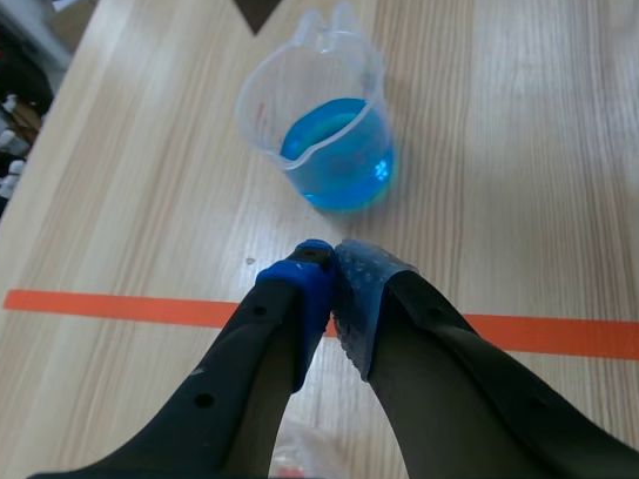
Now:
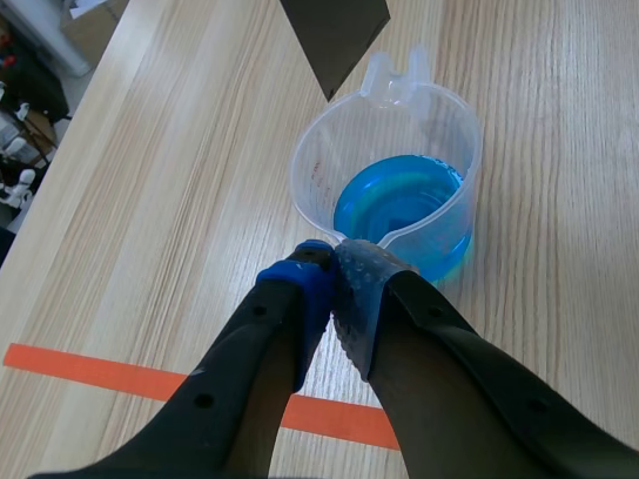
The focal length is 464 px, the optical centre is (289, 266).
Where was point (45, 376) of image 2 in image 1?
[40, 313]
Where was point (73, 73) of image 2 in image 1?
[58, 66]
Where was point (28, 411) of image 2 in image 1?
[27, 343]
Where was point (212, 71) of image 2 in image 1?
[182, 43]
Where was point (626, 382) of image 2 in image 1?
[510, 266]
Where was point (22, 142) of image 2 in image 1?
[11, 135]
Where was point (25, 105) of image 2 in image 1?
[12, 96]
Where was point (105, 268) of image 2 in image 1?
[90, 219]
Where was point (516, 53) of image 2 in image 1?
[439, 13]
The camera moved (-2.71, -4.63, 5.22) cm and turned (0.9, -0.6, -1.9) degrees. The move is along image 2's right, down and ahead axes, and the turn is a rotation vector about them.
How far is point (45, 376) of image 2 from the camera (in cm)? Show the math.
Same point in image 1: (40, 313)
Lens distortion: small
Without the rotation = (40, 313) rotated by (-0.9, 0.6, 1.9) degrees = (44, 312)
Disparity in y = 312 - 376 = -64 px
Pixels from centre = 312 - 266 = 46 px
Depth = (focal length * move down - pixels from centre * move ahead) / disparity = (464 * (-4.63) - 46 * 5.22) / (-64) = (-2148.32 - 240.12) / (-64) = -2388.44 / (-64) = 37.3 cm
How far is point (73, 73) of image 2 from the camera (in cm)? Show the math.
Same point in image 1: (58, 66)
Lens distortion: small
Without the rotation = (58, 66) rotated by (-0.9, 0.6, 1.9) degrees = (72, 68)
Disparity in y = 68 - 73 = -5 px, too small to triangulate
Depth ~ 208.2 cm
